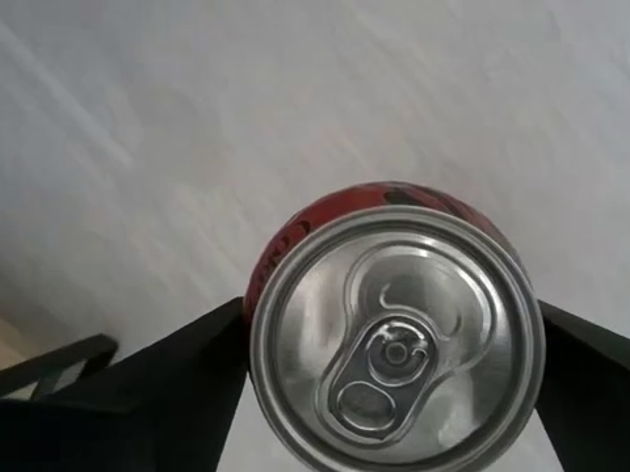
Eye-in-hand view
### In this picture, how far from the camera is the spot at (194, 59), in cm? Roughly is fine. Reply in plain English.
The camera sees the spot at (194, 59) at a depth of 22 cm.

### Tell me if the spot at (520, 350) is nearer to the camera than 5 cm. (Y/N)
N

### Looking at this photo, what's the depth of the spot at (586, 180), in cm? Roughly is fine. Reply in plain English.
In camera coordinates, the spot at (586, 180) has a depth of 18 cm.

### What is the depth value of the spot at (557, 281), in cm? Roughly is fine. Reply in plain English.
In camera coordinates, the spot at (557, 281) has a depth of 19 cm.

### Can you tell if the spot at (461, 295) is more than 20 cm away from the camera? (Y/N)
N

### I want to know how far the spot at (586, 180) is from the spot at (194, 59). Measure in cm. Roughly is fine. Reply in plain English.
The spot at (194, 59) lies at a distance from the spot at (586, 180) of about 19 cm.

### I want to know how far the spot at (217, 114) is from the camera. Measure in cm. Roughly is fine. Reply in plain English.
Looking through the camera, the spot at (217, 114) is about 21 cm away.

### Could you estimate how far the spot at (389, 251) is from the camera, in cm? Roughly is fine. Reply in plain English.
The estimated depth of the spot at (389, 251) from the camera is 8 cm.

